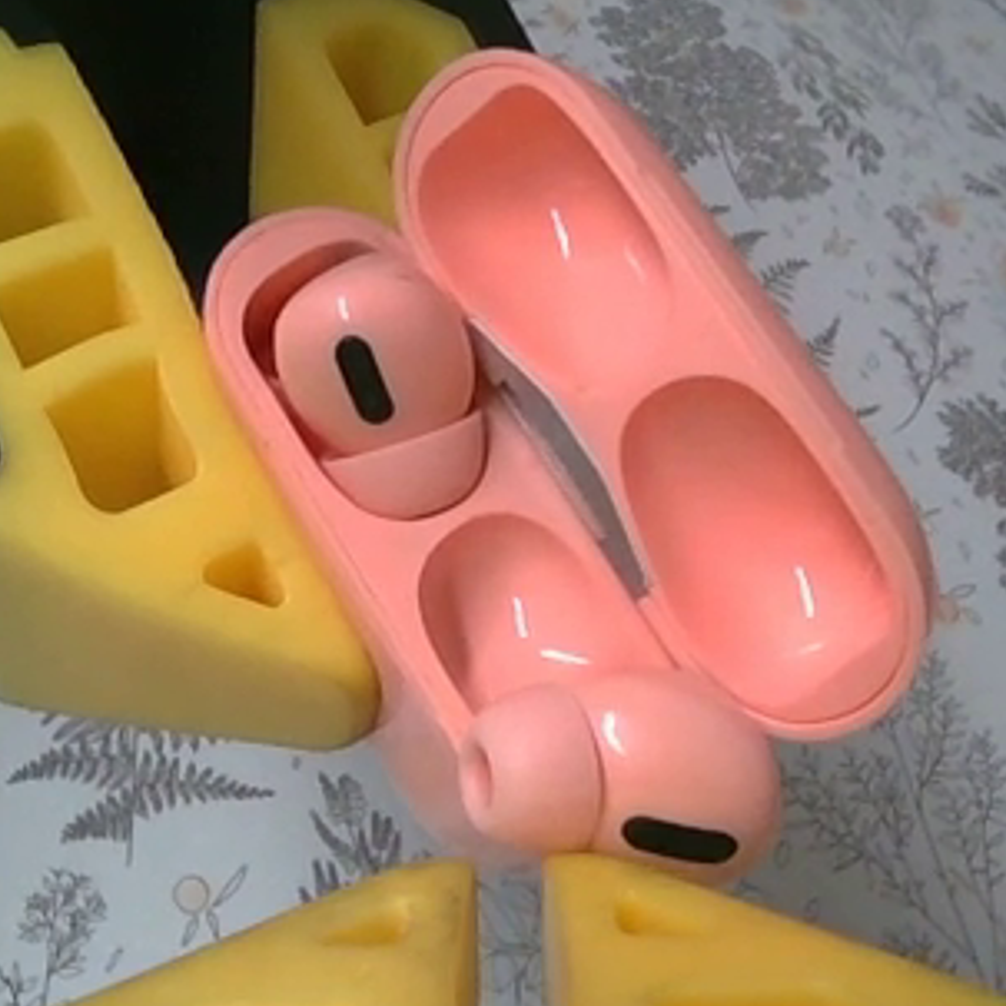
When sorting by increasing size, is it an error if the earbud located at column 373, row 350 comes earlier than the salmon-pink charging case located at column 595, row 665?
no
Holding which one near the lens would let the robot see less of the scene, the earbud located at column 373, row 350 or the salmon-pink charging case located at column 595, row 665?
the salmon-pink charging case
